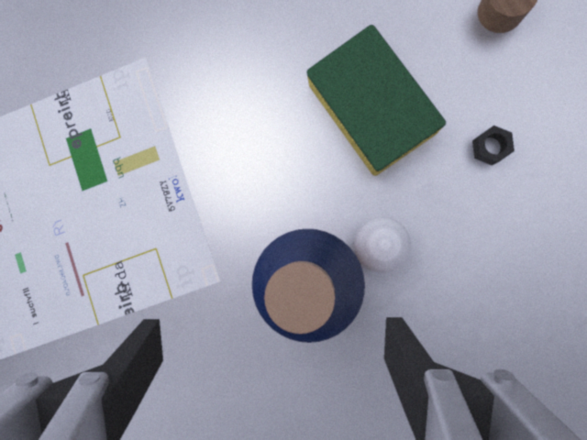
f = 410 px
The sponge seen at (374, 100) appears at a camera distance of 31 cm.
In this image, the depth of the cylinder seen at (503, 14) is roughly 31 cm.
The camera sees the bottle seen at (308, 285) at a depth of 17 cm.
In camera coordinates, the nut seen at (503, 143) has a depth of 32 cm.
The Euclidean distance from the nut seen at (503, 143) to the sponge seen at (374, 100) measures 11 cm.
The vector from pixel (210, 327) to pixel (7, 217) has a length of 21 cm.
